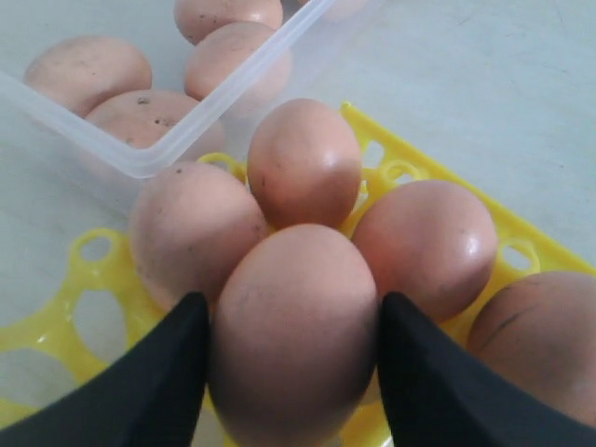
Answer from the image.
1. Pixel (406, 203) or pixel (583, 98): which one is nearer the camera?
Pixel (406, 203).
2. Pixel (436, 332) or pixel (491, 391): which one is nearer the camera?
Pixel (491, 391).
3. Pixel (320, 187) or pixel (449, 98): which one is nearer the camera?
Pixel (320, 187).
